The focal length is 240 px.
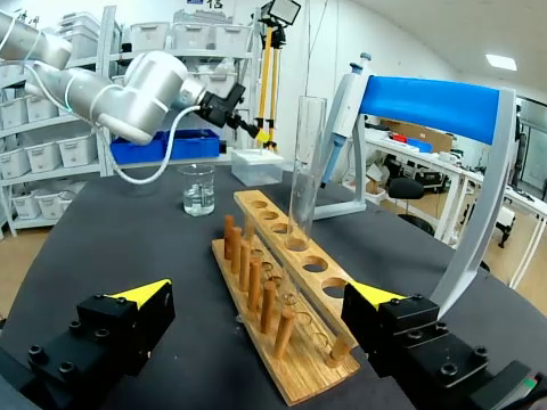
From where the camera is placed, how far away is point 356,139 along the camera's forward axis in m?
0.426

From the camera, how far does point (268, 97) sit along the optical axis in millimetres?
2264

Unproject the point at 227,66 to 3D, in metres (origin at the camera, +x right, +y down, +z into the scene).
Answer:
(-0.312, -0.968, 1.460)

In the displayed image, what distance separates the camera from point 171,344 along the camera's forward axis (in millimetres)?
184

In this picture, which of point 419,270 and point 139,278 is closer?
point 139,278

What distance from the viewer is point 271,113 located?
2.034 metres

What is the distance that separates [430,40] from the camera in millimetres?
2798

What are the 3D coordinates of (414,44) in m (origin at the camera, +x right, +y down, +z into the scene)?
(2.488, -2.727, 2.929)

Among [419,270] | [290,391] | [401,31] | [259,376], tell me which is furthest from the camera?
[401,31]

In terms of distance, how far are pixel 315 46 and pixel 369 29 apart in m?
1.097

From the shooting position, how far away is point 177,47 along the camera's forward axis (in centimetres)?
139.5

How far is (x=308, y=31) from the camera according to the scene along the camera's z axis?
2.203 meters

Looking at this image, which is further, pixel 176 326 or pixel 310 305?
pixel 310 305

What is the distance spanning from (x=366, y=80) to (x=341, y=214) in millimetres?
262

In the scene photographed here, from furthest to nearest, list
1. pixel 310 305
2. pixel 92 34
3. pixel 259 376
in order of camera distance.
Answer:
1. pixel 92 34
2. pixel 310 305
3. pixel 259 376

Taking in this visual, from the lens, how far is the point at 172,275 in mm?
276

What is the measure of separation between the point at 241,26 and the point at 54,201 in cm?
204.3

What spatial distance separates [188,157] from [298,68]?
1.608 metres

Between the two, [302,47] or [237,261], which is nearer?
[237,261]

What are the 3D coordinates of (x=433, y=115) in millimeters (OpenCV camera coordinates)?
(197, -107, 231)

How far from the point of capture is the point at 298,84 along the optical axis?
242.0 centimetres

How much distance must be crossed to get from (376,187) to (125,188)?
2262mm

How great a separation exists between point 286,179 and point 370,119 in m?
3.051
